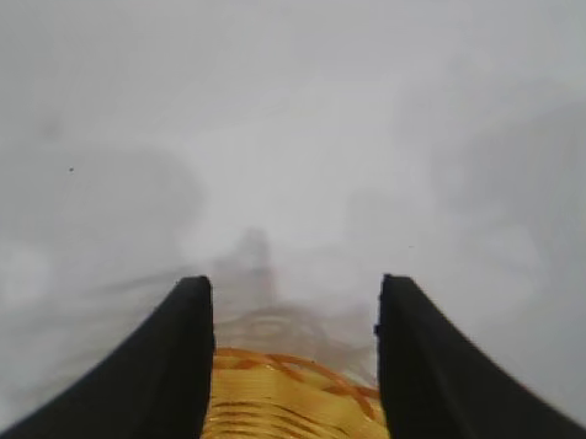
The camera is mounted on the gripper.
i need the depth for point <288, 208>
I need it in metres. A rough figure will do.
0.28 metres
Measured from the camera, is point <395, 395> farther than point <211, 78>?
nope
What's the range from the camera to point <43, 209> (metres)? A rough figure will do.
0.27 metres
